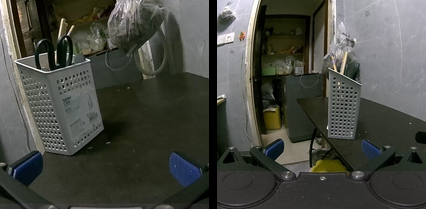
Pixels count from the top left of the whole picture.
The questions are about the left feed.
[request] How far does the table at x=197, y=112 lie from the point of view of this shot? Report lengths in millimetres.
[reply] 377 mm
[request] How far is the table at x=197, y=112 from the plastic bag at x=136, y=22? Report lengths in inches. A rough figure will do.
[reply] 19 in
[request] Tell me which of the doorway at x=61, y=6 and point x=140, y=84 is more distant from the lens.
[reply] the doorway at x=61, y=6
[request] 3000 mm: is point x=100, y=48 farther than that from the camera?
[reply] no
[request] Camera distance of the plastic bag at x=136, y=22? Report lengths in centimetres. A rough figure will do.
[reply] 72 cm
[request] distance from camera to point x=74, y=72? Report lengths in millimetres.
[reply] 331 mm
